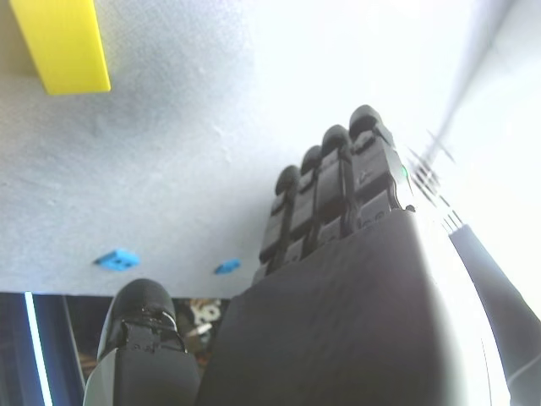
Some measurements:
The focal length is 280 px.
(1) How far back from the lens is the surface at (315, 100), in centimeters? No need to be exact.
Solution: 27 cm.
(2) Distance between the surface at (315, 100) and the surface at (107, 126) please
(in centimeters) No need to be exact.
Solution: I get 18 cm.
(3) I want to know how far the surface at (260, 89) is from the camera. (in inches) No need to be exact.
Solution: I'd say 9 in.
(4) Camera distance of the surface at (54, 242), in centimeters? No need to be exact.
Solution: That's 26 cm.
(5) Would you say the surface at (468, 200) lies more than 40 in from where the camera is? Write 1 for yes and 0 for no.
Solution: 0
